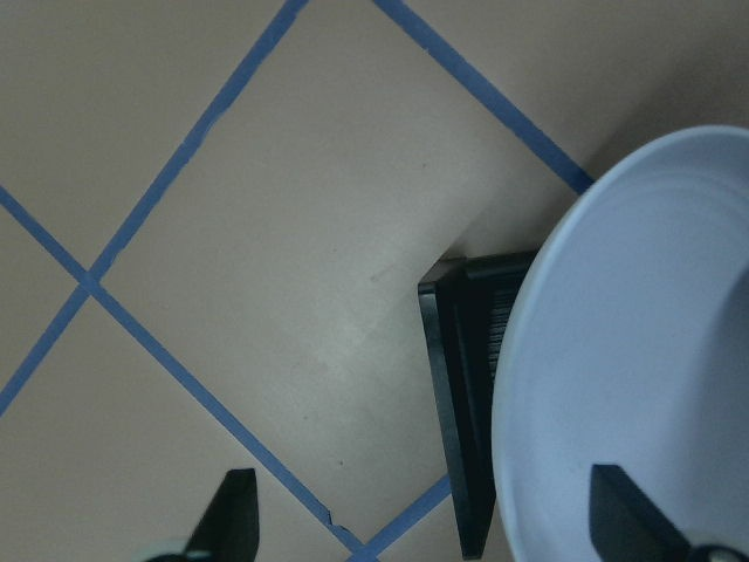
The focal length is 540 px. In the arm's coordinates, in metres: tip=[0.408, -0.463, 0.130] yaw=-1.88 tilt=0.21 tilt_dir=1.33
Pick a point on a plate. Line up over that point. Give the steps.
Plate: pixel (623, 369)
Where the gripper would land: (438, 412)
Offset right in the picture: about 0.071 m
Offset up in the picture: about 0.014 m
Picture right, in the arm's axes = (cos(yaw), sin(yaw)) = (cos(-1.88), sin(-1.88)) = (-0.304, -0.953)
Picture up, in the arm's axes = (-sin(yaw), cos(yaw)) = (0.953, -0.304)
Move = offset right * picture right + offset up * picture up = 0.071 * (-0.304, -0.953) + 0.014 * (0.953, -0.304) = (-0.008, -0.072) m
Target = tip + move = (0.408, -0.463) + (-0.008, -0.072) = (0.400, -0.535) m
Distance to move = sqrt((-0.008)^2 + (-0.072)^2) = 0.072 m
Lined up to begin with (within 0.02 m)? 0.072 >= 0.02, so no
